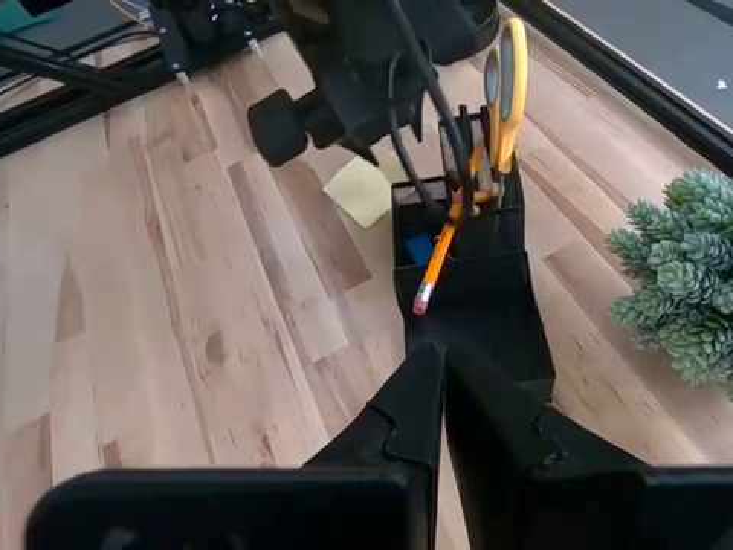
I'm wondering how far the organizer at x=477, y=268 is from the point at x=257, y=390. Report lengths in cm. Just about 20.2 cm.
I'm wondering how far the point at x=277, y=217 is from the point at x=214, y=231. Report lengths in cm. Just about 6.7 cm.
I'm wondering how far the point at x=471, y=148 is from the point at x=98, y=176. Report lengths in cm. Just about 46.4 cm.
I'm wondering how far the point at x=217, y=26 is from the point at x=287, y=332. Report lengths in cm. Just about 46.8 cm.
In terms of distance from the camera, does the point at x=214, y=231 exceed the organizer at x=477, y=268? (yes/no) yes
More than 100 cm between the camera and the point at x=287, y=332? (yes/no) no
